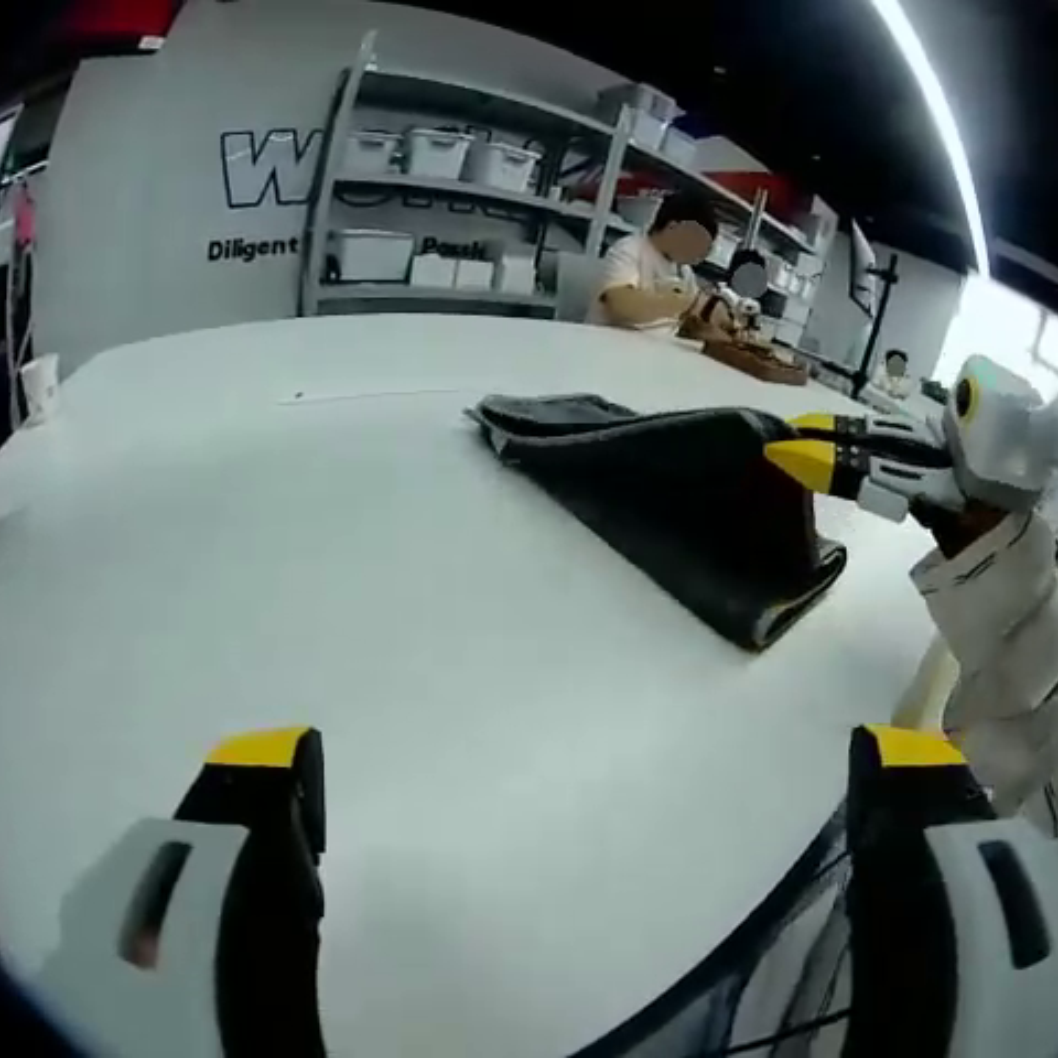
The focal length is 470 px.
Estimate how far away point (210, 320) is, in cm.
171.9
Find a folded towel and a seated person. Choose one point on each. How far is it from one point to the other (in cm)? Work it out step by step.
Folded towel: pixel (673, 512), depth: about 34.0 cm
Seated person: pixel (644, 276), depth: about 146.6 cm
Gap across the image: about 88.4 cm
Depth gap = 146.6 - 34.0 = 112.6 cm
Total distance = sqrt(gap across the image^2 + depth gap^2) = sqrt(88.4^2 + 112.6^2) = 143.2 cm
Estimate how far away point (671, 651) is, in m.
0.260
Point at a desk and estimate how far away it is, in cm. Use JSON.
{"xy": [309, 552], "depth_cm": 25.7}
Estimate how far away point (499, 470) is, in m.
0.402
